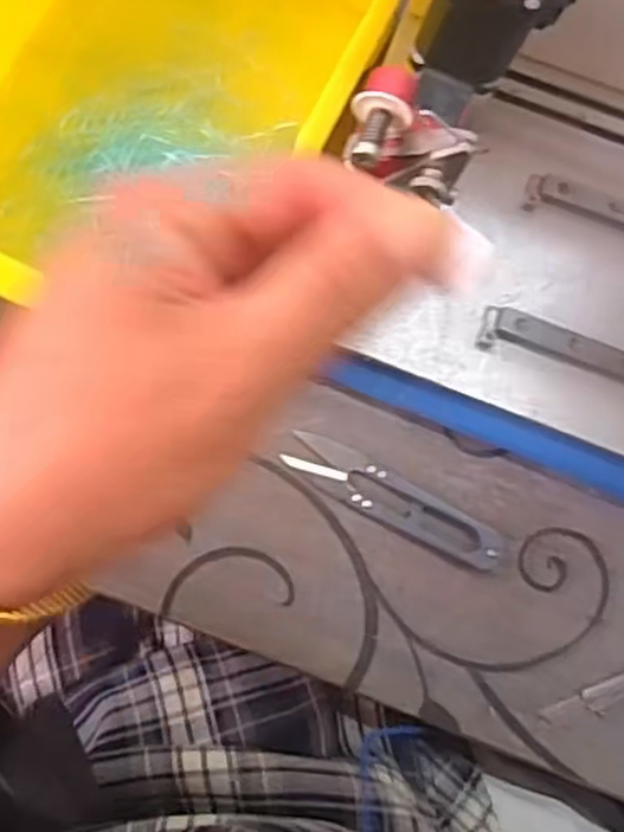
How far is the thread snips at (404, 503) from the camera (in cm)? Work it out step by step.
Endpoints: (292, 447), (503, 565)
Physical span ≈ 10.8 cm
Span in the image = √((503 − 292)² + (565 − 447)²) = 242 px
Focal length ≈ 850 px
Distance = focal length × physical span ÷ span in the image = 850 × 10.8 ÷ 242 = 37.9 cm
